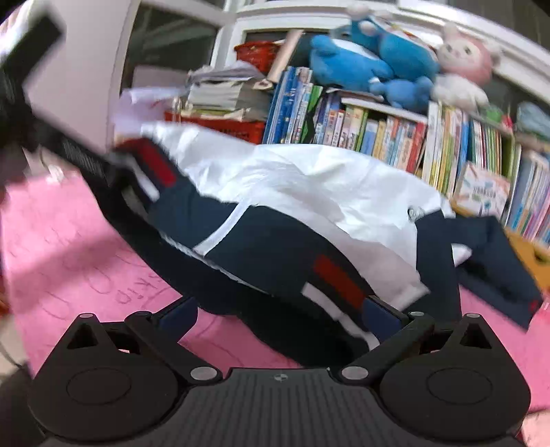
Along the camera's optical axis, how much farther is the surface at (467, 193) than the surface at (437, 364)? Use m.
0.358

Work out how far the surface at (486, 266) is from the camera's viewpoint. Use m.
0.261

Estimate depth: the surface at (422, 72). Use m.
0.410

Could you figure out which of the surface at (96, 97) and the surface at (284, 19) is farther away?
surface at (284, 19)

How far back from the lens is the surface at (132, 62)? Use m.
0.514

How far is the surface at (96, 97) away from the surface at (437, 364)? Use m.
0.771

